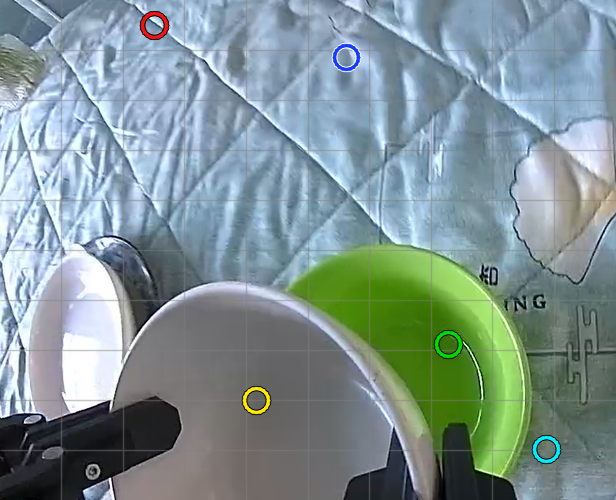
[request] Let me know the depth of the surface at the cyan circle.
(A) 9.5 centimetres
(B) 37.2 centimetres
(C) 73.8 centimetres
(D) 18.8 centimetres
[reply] (D)
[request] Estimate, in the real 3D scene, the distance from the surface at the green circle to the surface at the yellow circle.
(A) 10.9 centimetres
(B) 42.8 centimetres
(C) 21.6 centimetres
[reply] (A)
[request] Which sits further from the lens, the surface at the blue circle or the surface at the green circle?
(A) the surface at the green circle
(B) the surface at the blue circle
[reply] (B)
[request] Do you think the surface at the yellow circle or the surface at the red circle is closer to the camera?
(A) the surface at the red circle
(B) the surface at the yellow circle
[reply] (B)
